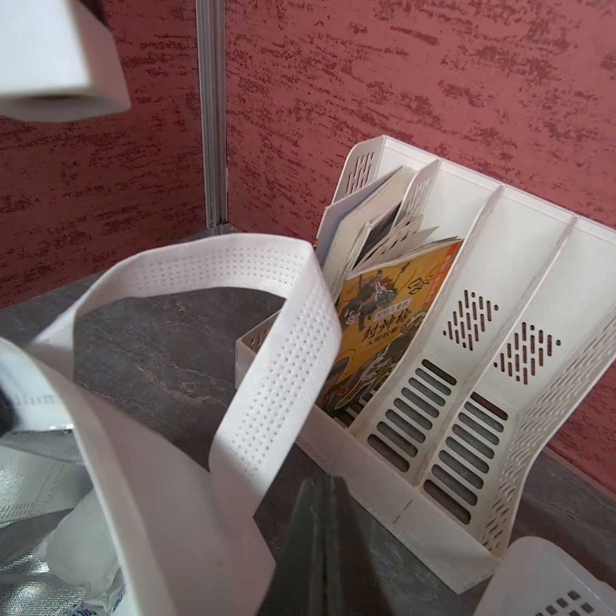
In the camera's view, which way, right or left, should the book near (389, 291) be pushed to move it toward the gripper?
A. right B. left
B
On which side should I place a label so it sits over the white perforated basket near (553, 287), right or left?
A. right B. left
A
